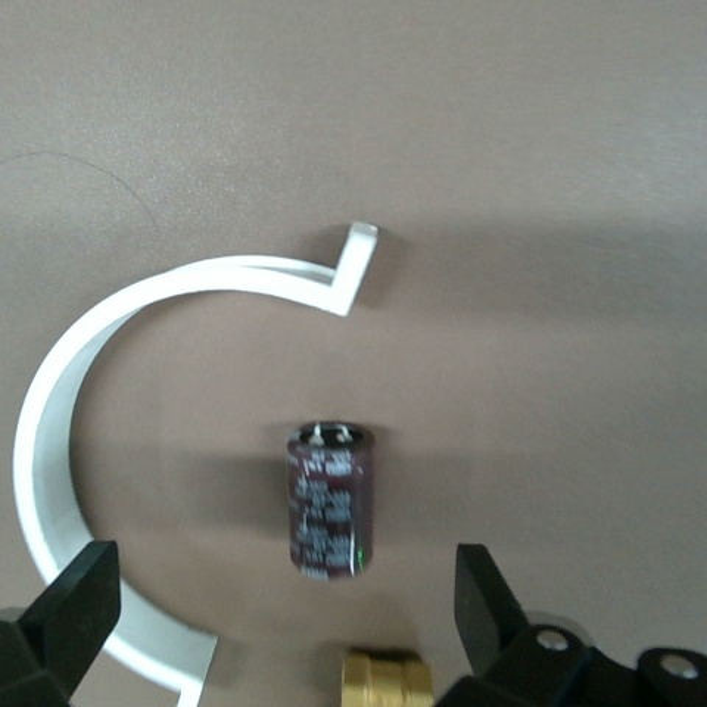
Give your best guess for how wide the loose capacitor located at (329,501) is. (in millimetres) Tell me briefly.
Maybe 28 mm.
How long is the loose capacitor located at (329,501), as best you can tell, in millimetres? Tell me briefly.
Around 53 mm, longest side.
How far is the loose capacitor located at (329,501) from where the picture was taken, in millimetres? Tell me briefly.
That's 185 mm.
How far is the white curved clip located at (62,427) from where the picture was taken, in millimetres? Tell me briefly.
It's roughly 210 mm from the lens.
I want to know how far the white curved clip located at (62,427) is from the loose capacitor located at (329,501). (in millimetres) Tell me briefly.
Around 104 mm, point to point.
